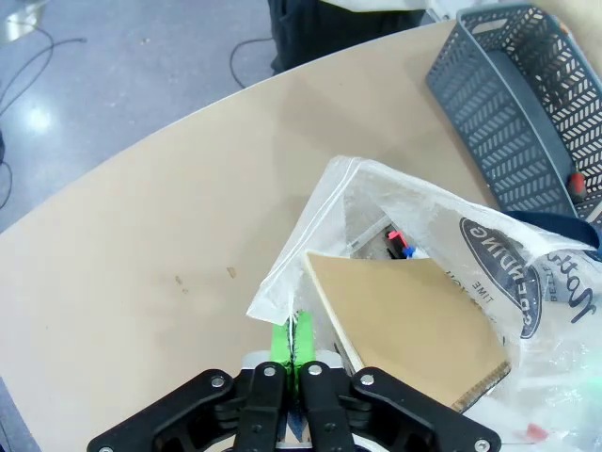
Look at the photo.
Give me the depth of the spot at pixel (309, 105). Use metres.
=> 0.40 metres
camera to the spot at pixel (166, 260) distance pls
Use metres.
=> 0.35 metres
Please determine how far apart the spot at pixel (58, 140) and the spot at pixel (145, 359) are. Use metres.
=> 1.48 metres
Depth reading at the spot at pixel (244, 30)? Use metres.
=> 1.45 metres
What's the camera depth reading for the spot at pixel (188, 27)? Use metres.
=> 1.43 metres
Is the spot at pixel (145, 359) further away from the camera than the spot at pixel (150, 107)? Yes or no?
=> No
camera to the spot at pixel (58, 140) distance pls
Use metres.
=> 1.31 metres
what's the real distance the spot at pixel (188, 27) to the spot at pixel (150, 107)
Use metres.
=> 0.49 metres
